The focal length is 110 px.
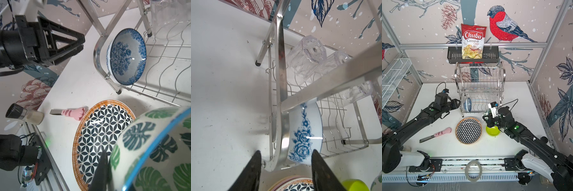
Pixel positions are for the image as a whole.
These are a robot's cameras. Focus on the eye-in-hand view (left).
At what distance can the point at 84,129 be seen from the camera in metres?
0.33

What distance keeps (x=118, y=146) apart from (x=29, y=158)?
18.30 inches

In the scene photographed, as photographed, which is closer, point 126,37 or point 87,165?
point 126,37

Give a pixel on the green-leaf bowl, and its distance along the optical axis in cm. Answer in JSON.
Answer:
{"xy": [174, 148], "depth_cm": 11.1}

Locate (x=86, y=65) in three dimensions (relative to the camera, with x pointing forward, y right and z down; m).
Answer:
(0.543, -0.038, -0.137)

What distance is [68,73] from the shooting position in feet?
2.05

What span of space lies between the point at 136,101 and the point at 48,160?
1.206 feet

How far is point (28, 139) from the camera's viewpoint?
1.874ft

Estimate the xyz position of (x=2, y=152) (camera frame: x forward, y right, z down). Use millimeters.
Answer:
(365, -268, 156)

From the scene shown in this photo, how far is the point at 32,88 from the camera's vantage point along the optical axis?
2.271 feet

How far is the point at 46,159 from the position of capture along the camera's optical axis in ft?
1.39

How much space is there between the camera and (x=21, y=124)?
708mm

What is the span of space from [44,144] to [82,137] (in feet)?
0.81

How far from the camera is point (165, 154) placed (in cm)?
11.5

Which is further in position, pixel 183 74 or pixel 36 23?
pixel 183 74

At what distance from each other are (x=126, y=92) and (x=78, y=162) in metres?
0.23

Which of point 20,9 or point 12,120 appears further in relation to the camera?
point 12,120

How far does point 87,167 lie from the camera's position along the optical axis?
28.3 cm
